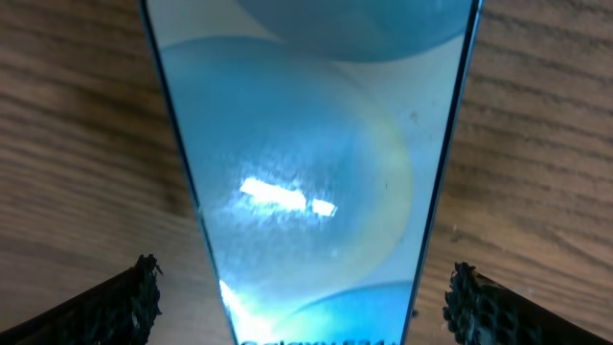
From the lens, the phone seen at x=311, y=84 is about 7.7 cm away.
Relative to where the jaws point in the wrist view, the phone seen at x=311, y=84 is 5.8 cm up.
Centering the tool tip on the phone seen at x=311, y=84 calls for a sideways translation of 0.2 cm right.
